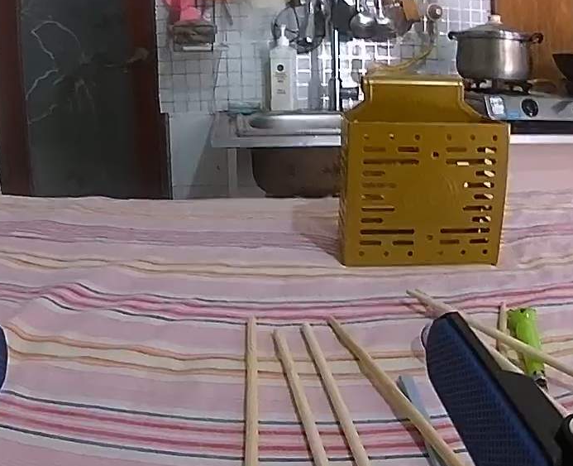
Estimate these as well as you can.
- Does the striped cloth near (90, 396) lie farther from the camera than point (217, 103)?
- No.
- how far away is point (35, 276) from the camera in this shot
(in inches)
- Roughly 15.5 inches.
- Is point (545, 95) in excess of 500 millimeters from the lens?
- Yes.
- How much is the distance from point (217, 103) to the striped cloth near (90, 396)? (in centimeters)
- Roughly 150.6 centimeters.
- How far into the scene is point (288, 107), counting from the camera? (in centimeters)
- Roughly 162.6 centimeters.
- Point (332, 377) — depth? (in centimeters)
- Roughly 29.7 centimeters.
